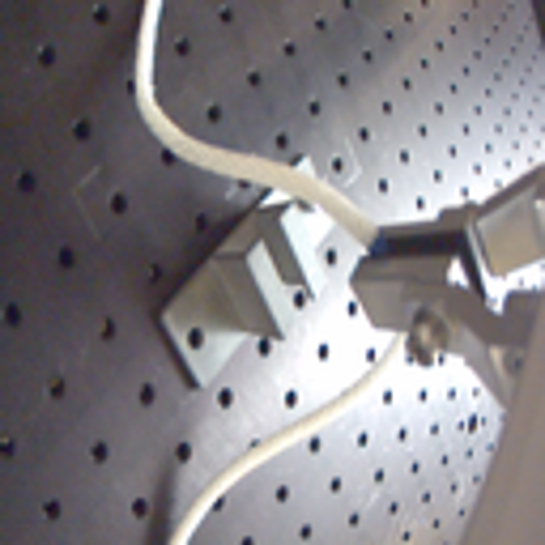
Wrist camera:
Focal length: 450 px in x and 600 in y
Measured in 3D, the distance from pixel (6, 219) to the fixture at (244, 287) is 3.5 inches.
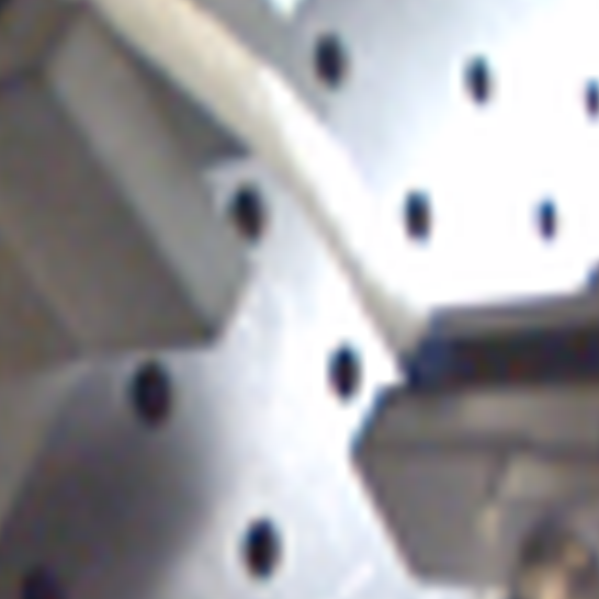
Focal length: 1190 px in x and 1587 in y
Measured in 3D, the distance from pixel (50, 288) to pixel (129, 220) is 0.8 inches.
